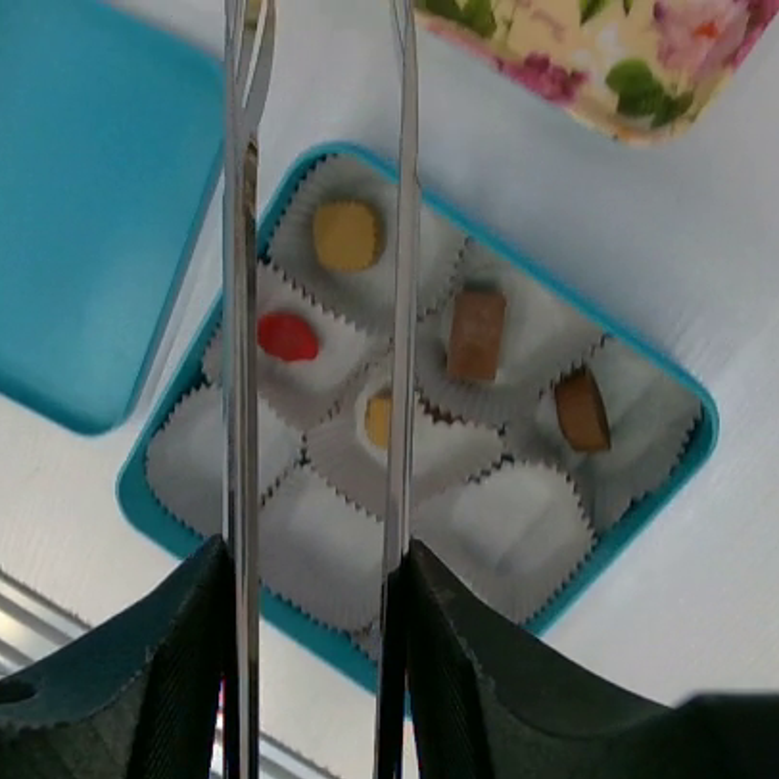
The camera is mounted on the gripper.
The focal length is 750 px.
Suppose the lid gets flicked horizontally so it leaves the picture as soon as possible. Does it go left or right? left
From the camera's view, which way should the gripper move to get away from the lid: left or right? right
